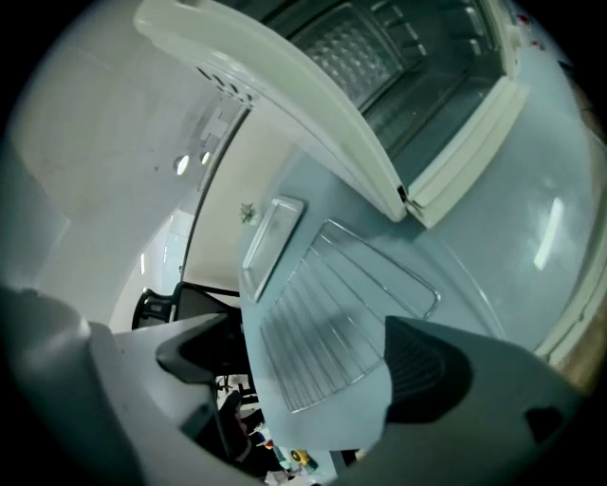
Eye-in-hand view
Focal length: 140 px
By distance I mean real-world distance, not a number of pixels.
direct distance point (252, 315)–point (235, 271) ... 54 cm
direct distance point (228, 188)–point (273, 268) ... 46 cm
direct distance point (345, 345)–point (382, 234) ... 16 cm
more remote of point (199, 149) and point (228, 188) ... point (199, 149)
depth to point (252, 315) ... 37 cm
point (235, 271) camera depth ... 84 cm
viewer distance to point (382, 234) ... 18 cm
